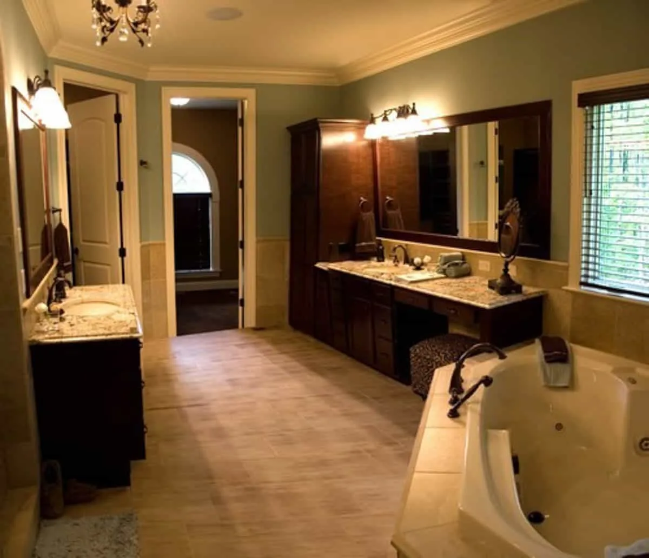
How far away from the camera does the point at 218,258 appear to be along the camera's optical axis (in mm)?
9219

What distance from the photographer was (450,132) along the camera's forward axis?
16.2ft

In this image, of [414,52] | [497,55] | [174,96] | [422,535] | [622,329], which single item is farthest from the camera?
[174,96]

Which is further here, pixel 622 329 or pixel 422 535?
pixel 622 329

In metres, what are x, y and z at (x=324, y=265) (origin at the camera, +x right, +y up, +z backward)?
(0.00, 0.12, -5.73)

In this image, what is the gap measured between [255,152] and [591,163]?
3451mm

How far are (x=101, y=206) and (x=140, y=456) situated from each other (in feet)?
10.2

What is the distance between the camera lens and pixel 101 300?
13.5 feet

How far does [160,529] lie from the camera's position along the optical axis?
2.84 metres

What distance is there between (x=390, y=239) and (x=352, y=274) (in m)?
0.68

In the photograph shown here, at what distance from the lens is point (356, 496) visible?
3131 mm

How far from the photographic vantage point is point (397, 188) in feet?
18.4

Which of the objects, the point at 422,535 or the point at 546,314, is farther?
the point at 546,314

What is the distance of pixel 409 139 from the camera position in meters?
5.39

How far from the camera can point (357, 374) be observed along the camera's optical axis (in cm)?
504

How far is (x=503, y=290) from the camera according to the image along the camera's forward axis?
408cm

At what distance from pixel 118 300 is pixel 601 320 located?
9.46 ft

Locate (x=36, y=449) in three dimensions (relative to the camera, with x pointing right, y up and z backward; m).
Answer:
(-1.27, -0.75, -2.91)

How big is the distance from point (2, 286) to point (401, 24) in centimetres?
322

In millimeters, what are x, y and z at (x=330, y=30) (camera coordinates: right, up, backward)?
(45, 1793, -4746)

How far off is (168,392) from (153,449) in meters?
1.02

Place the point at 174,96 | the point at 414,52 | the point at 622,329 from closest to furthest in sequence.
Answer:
the point at 622,329 < the point at 414,52 < the point at 174,96

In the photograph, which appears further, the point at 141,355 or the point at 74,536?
the point at 141,355
